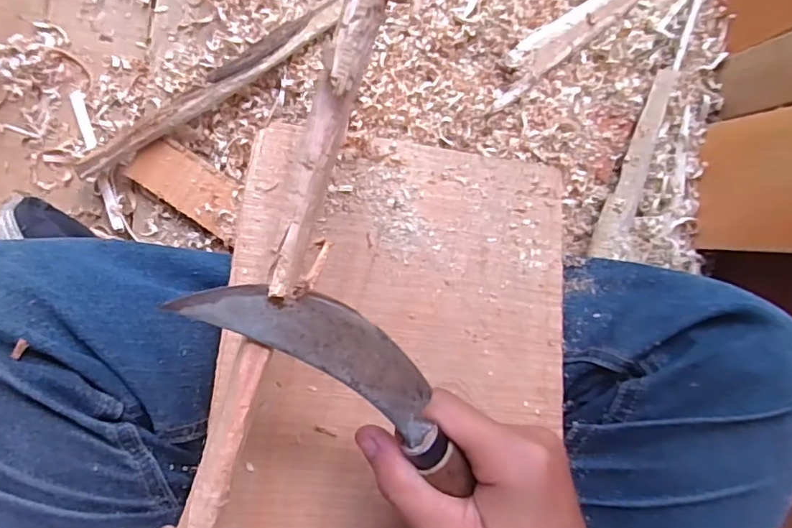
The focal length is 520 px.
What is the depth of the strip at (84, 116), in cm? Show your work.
Endpoints: (75, 90), (91, 149)
Actual span ≈ 5.1 cm
Span in the image = √((91 - 75)² + (149 - 90)²) = 61 px
Depth = focal length × actual span / span in the image = 520 × 5.1 / 61 = 43.5 cm
